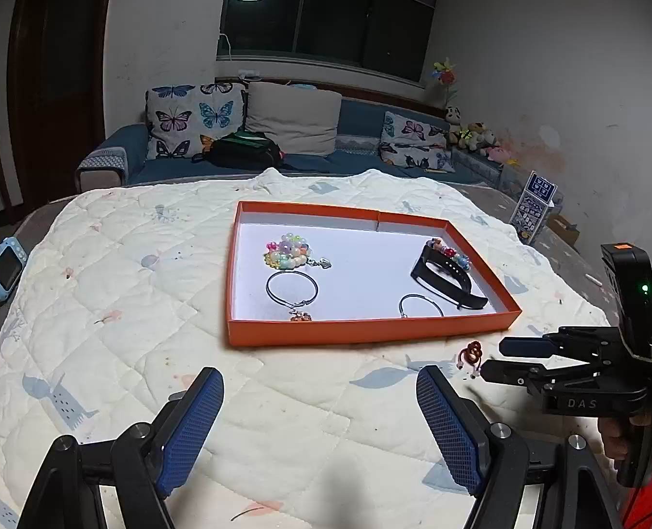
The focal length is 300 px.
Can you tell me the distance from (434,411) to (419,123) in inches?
93.64

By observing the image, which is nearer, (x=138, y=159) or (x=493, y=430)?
(x=493, y=430)

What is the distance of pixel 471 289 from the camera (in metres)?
0.335

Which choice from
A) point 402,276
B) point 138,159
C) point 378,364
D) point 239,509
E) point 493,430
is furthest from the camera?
point 138,159

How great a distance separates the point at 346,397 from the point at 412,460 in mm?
67

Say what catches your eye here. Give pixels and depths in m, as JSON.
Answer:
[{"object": "orange tray", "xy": [366, 332], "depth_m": 0.231}, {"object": "white quilt", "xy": [124, 290], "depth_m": 0.238}, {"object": "black bag", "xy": [243, 150], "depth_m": 1.408}]

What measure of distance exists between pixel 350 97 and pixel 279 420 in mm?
2407

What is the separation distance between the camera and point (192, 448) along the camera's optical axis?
0.250ft

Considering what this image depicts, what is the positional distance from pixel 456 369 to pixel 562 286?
1.073 feet

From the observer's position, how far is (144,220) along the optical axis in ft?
1.110

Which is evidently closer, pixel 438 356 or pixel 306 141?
pixel 438 356

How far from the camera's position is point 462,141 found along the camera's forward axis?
2096 mm

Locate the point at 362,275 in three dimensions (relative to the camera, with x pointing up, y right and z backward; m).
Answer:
(-0.011, 0.039, -0.316)

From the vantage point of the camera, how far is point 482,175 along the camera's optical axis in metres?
1.923

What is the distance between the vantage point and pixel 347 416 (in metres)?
0.185

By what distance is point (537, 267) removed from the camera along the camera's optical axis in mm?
404

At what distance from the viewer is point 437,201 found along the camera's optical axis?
1.767 ft

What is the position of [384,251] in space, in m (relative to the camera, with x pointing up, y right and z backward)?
(0.017, 0.072, -0.363)
